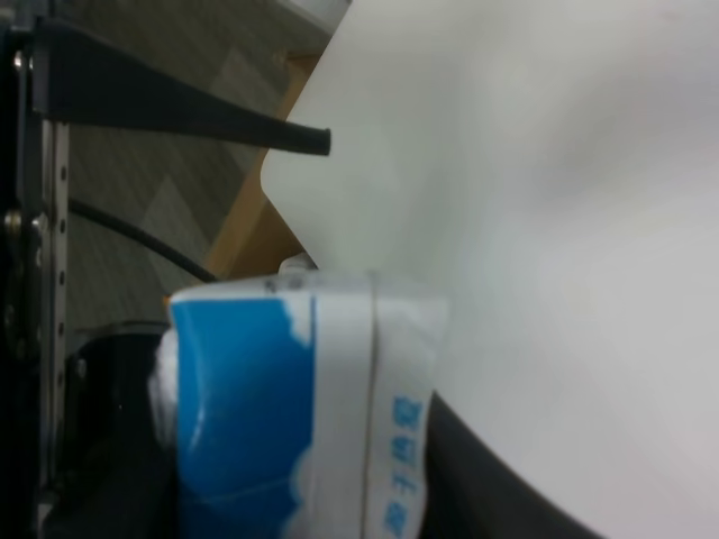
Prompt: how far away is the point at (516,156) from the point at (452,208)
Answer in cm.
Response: 6.1 cm

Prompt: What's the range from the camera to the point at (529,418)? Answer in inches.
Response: 16.8 in

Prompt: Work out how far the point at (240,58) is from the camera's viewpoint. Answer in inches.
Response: 80.3 in

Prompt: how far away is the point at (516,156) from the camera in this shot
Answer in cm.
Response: 47.1 cm

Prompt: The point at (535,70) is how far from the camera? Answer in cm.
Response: 47.3 cm

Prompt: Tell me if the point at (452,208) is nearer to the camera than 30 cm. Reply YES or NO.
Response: NO

